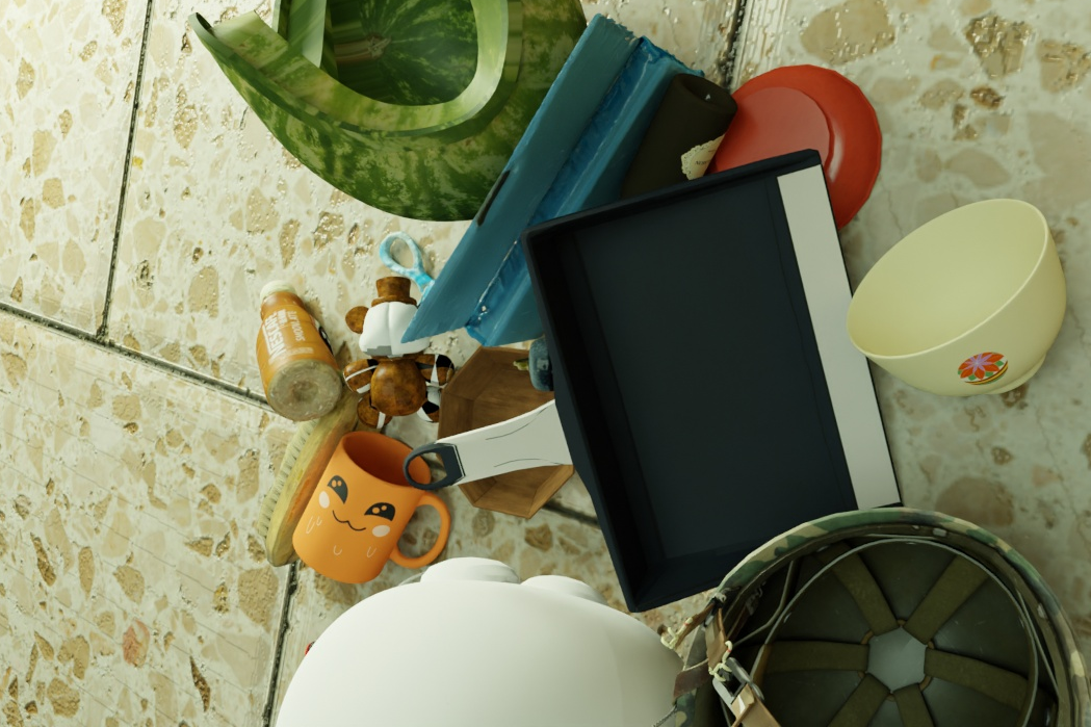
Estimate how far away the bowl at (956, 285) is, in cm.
53.3
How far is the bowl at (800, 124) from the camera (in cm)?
61.7
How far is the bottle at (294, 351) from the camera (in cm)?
79.9
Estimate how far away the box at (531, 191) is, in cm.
62.2
